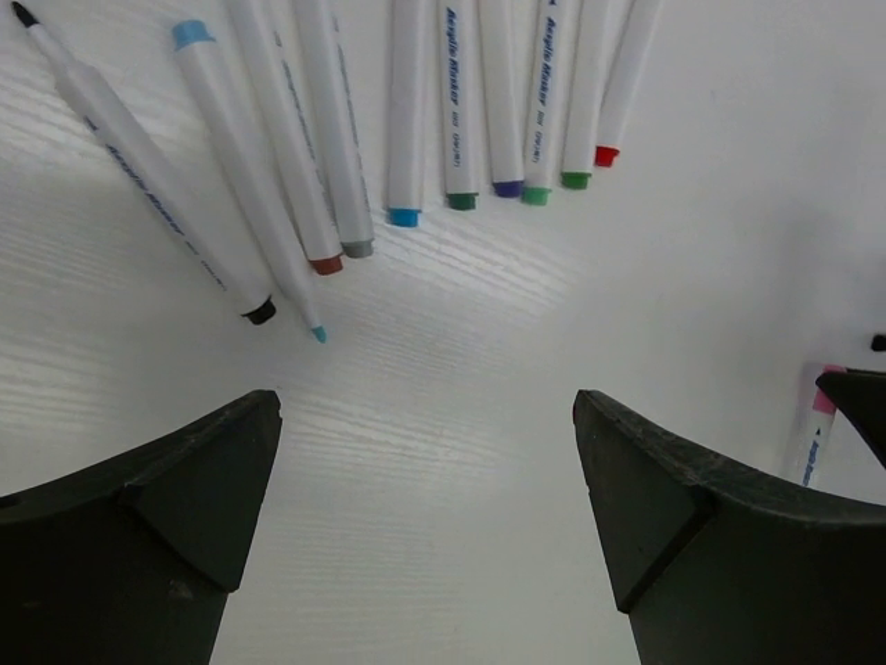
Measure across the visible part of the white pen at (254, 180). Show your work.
Physical size ≈ 1.4 cm
Edges: (234, 190), (272, 173)
Size in the image = √((272 − 234)² + (190 − 173)²) = 42 px
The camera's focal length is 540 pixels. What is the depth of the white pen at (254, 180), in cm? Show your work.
Distance = focal length × physical size / size in the image = 540 × 1.4 / 42 = 18.0 cm
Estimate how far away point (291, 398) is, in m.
0.212
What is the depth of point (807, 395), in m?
0.365
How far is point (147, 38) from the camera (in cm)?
16.4
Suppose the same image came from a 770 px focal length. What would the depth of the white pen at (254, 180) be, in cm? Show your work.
Distance = focal length × physical size / size in the image = 770 × 1.4 / 42 = 25.7 cm
